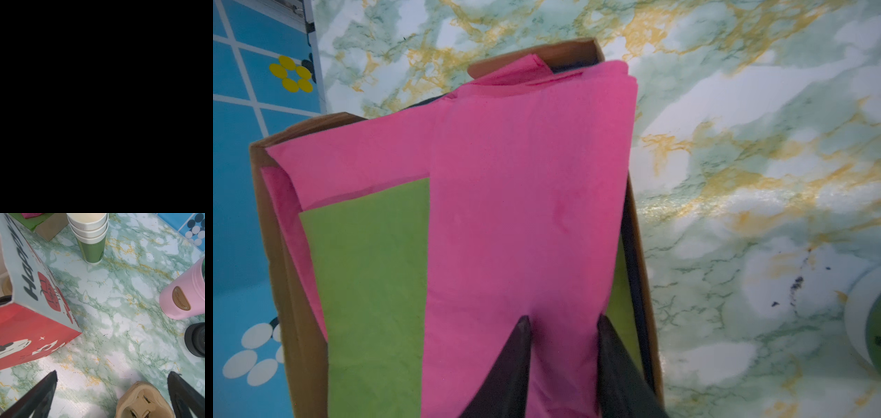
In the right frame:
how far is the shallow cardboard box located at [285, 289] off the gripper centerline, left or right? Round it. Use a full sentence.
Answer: The side offset from the fingertips to the shallow cardboard box located at [285, 289] works out to 17 centimetres to the left.
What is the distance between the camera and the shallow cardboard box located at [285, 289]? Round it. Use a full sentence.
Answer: The camera is separated from the shallow cardboard box located at [285, 289] by 14 centimetres.
